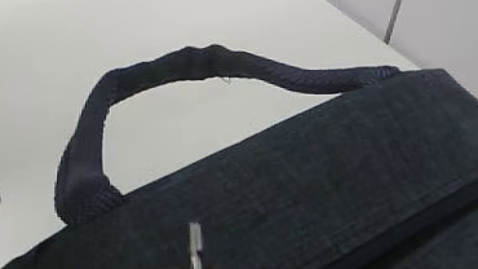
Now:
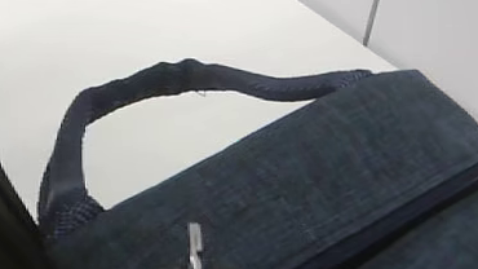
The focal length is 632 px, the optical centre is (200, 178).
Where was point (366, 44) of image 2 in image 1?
[387, 42]
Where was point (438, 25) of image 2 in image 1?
[462, 24]
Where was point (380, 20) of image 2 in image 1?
[402, 17]
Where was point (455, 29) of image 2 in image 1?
out of view
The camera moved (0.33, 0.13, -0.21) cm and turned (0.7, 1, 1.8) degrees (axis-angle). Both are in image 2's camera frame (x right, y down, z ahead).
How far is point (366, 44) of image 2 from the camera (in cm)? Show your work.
Same point in image 1: (387, 42)
Lens distortion: small
Corrected for the turn = (387, 42) rotated by (-0.7, -1, -1.8) degrees = (370, 45)
Disparity in x = 370 - 366 = 4 px, too small to triangulate
Estimated depth: about 57.7 cm
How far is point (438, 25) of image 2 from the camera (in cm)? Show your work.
Same point in image 1: (462, 24)
Lens distortion: small
Corrected for the turn = (462, 24) rotated by (-0.7, -1, -1.8) degrees = (444, 25)
Disparity in x = 444 - 438 = 6 px, too small to triangulate
Estimated depth: about 50.3 cm
